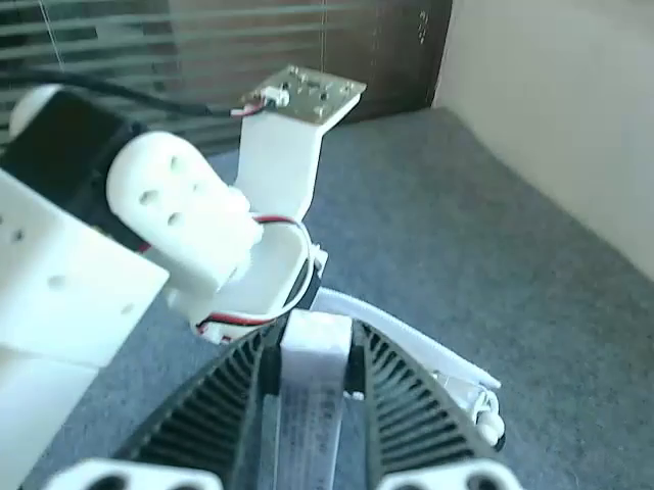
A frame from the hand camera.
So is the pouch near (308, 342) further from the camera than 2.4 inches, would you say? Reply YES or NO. YES
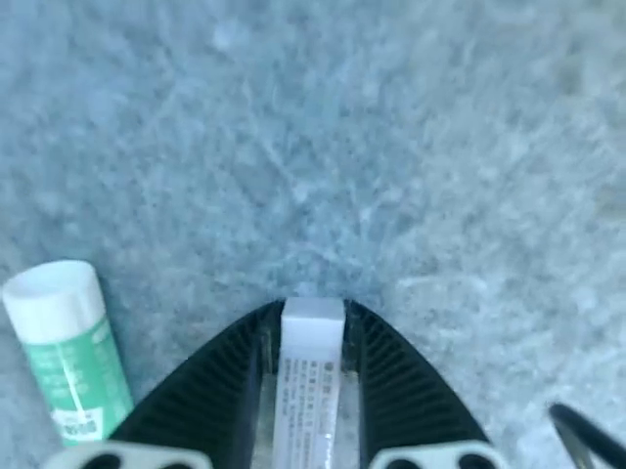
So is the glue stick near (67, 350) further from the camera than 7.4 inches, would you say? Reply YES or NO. NO
